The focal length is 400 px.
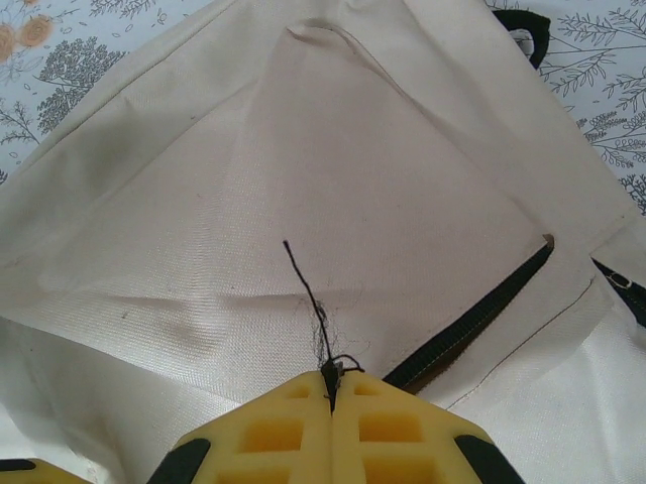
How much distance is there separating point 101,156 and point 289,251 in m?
0.131

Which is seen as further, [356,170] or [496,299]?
[356,170]

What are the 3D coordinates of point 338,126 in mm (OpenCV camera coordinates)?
(7, -64, 220)

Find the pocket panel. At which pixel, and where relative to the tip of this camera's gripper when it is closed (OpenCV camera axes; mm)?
[303,172], offset (-13, -73, 119)

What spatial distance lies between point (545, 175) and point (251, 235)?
0.497 ft

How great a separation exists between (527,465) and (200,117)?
252 millimetres

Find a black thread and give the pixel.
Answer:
[303,281]

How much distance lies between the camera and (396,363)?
0.181 meters

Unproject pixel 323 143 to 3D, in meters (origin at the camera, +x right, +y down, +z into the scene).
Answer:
(-0.001, -0.054, 0.218)

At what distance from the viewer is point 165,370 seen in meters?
0.187

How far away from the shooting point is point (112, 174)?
23.2 centimetres

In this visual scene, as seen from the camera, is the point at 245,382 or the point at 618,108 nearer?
the point at 245,382

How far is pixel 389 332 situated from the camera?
0.186 metres

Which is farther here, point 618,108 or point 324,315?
point 618,108

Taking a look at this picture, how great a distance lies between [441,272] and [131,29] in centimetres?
30.4

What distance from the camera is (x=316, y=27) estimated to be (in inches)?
9.39

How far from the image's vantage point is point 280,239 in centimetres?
20.2

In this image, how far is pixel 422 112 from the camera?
0.215 metres

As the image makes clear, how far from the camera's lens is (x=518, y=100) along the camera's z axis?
20.6cm
